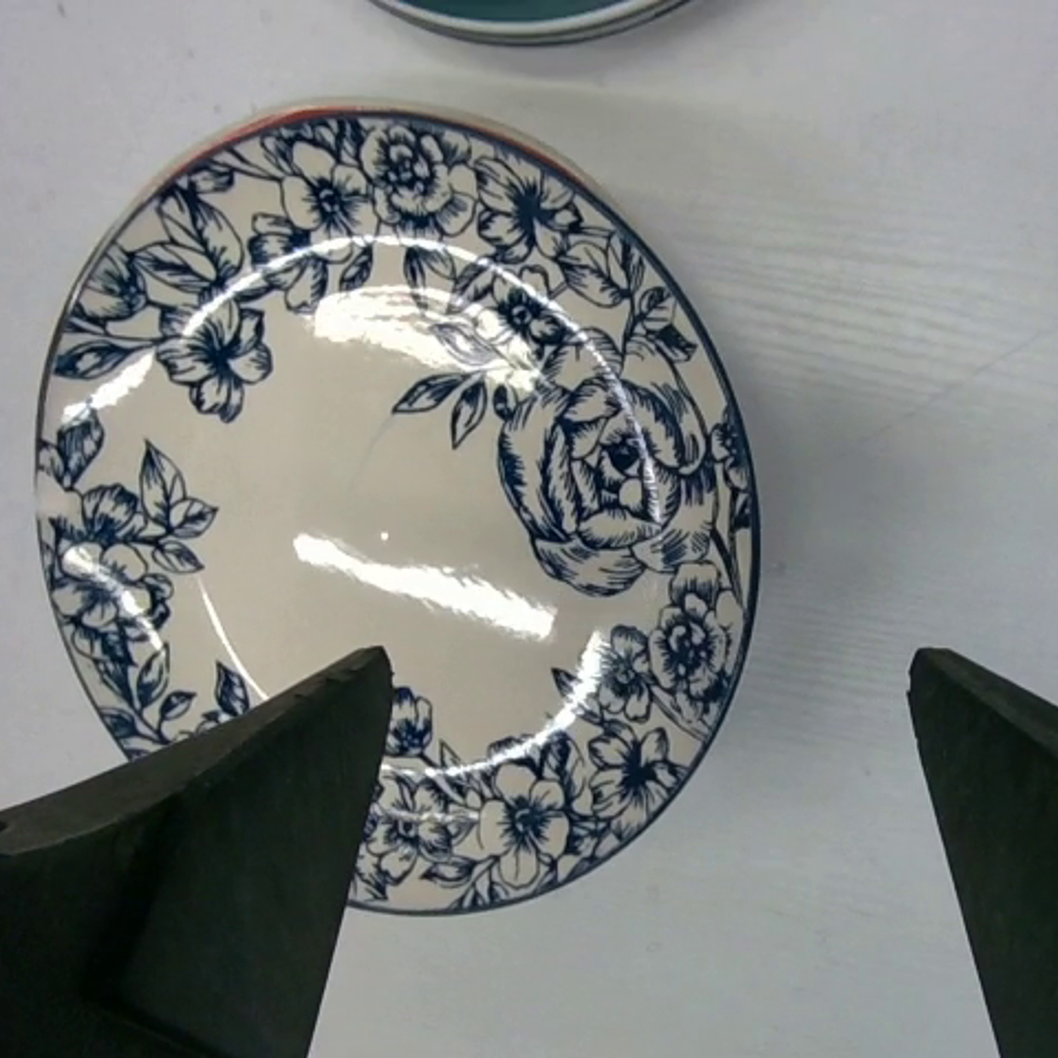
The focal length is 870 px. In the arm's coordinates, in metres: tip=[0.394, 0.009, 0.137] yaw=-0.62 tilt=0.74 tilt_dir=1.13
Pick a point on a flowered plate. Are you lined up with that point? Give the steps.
Flowered plate: pixel (378, 386)
Where the gripper would land if lowered straight down: (693, 596)
Gap right in the picture: about -0.088 m
Gap up in the picture: about 0.054 m
Picture right, in the arm's axes = (cos(yaw), sin(yaw)) = (cos(-0.62), sin(-0.62)) = (0.814, -0.581)
Picture up, in the arm's axes = (-sin(yaw), cos(yaw)) = (0.581, 0.814)
Move = gap right * picture right + gap up * picture up = -0.088 * (0.814, -0.581) + 0.054 * (0.581, 0.814) = (-0.040, 0.095) m
Goal = tip + move = (0.394, 0.009) + (-0.040, 0.095) = (0.354, 0.104) m
Distance to move = sqrt((-0.040)^2 + 0.095^2) = 0.103 m
Lined up (within 0.02 m)? 0.103 >= 0.02, so no
